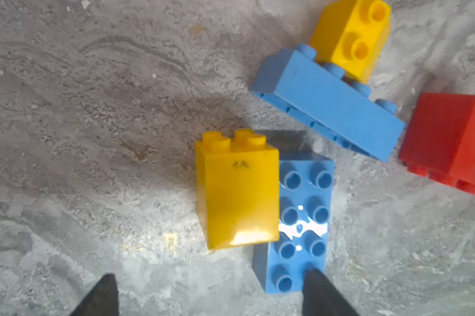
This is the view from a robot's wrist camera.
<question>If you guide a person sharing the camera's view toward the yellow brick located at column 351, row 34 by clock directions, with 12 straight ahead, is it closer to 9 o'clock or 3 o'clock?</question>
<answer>3 o'clock</answer>
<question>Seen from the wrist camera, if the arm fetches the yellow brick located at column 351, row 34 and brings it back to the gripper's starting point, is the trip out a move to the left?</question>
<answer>no</answer>
